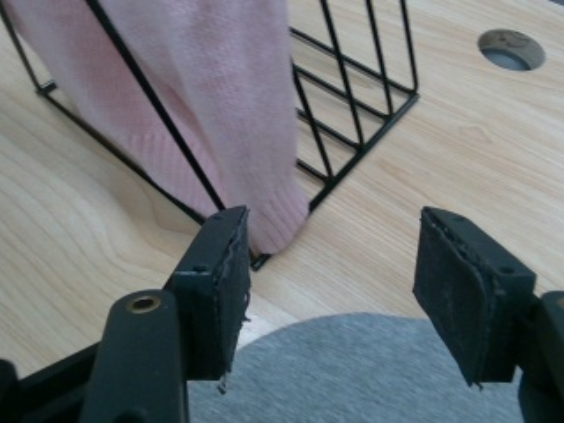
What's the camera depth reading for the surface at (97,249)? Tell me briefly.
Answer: The surface at (97,249) is at a depth of 19.6 cm.
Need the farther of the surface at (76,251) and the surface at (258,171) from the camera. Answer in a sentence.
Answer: Out of the surface at (76,251) and the surface at (258,171), the one further from the camera is the surface at (76,251).
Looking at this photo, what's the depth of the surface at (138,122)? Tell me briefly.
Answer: The depth of the surface at (138,122) is 18.3 cm.
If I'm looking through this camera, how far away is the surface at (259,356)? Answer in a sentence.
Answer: In camera coordinates, the surface at (259,356) has a depth of 16.2 cm.
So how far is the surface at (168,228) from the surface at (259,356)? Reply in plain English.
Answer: Straight-line distance, the surface at (168,228) to the surface at (259,356): 8.3 cm.
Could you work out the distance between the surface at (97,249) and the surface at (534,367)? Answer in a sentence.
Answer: The 3D distance between the surface at (97,249) and the surface at (534,367) comes to 19.0 cm.
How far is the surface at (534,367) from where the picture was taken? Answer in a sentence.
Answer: The surface at (534,367) has a depth from the camera of 6.1 cm.
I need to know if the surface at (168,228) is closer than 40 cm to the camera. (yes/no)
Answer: yes
